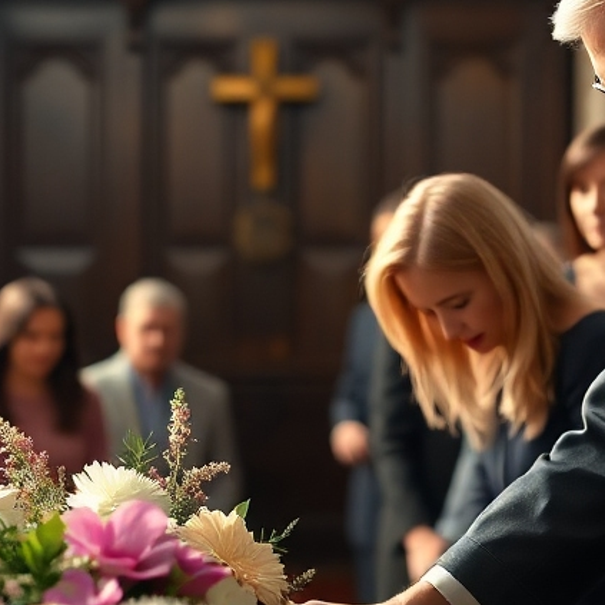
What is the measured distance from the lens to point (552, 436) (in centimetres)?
338

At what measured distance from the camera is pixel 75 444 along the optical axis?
5641 millimetres

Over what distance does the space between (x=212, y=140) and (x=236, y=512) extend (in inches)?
301

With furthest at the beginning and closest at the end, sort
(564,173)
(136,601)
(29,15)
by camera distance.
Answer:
(29,15)
(564,173)
(136,601)

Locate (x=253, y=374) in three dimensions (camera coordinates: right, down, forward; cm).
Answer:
(-25, 36, 954)

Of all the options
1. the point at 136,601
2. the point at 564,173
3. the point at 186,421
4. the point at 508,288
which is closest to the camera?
the point at 136,601

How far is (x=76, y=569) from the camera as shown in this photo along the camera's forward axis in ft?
5.44

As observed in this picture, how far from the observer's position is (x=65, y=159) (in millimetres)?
9557

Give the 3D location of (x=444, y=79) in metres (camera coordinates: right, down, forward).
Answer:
(0.71, -1.12, 9.57)

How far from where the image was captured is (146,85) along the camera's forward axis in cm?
956

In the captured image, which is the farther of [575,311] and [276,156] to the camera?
[276,156]

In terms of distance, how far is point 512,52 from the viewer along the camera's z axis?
951 centimetres

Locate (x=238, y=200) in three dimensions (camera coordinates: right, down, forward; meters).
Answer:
(-0.33, -0.52, 9.61)

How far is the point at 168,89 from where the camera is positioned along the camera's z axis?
378 inches

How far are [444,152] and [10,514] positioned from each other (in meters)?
7.80

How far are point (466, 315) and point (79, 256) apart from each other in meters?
6.46

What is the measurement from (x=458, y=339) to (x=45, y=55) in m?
6.48

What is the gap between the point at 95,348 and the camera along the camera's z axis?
9617mm

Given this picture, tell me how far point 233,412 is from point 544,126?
211cm

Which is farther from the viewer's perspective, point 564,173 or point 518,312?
point 564,173

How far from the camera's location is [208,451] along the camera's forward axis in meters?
6.57

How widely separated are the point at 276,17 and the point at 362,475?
11.8 ft

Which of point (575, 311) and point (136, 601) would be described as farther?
point (575, 311)
